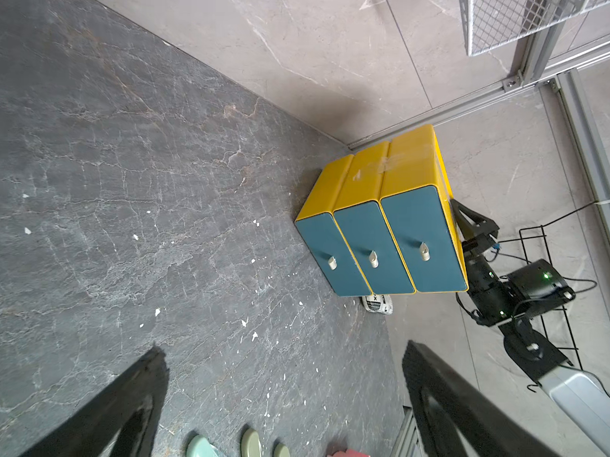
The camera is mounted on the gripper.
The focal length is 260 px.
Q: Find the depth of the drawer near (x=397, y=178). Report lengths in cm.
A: 37.8
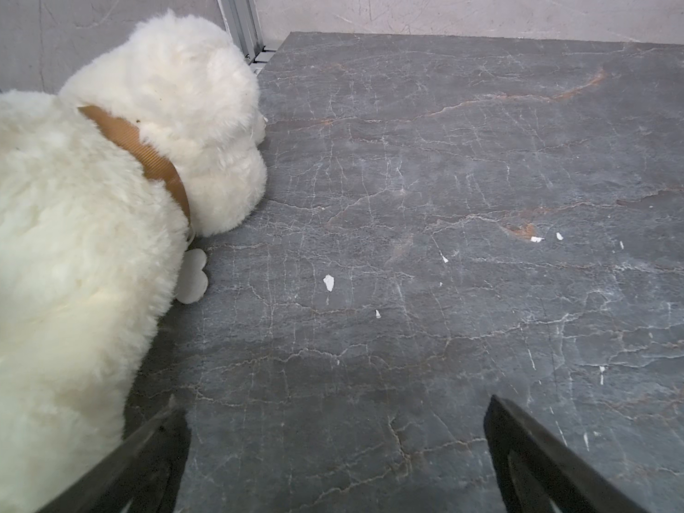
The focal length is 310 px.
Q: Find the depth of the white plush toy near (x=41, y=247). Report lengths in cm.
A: 11.0
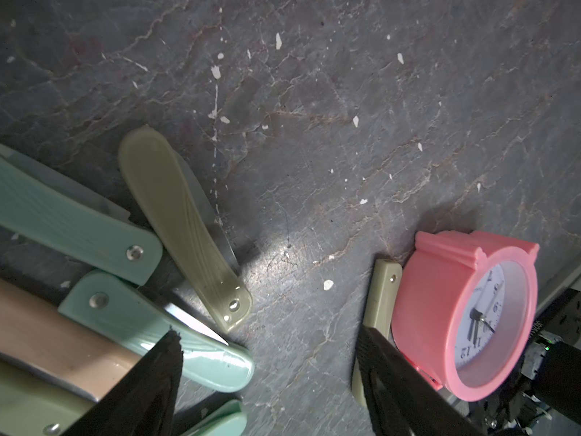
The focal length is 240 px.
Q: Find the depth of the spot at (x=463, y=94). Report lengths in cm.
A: 18.9
